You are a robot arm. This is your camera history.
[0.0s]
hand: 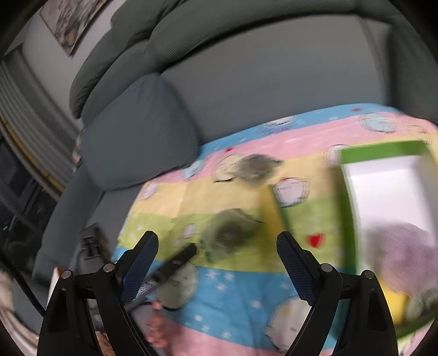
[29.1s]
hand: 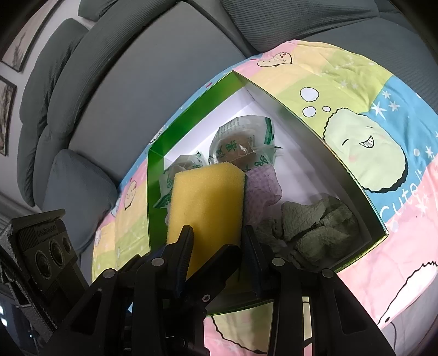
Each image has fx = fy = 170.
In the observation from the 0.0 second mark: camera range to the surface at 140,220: 45.2 cm
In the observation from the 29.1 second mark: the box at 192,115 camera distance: 25.3 cm
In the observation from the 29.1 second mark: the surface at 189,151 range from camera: 30.5 cm
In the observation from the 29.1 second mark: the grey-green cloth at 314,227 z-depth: 12.0 cm
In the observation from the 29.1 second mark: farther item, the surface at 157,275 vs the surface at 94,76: the surface at 94,76
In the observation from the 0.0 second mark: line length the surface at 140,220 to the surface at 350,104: 74.1 cm
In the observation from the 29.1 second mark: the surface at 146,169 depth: 47.9 cm
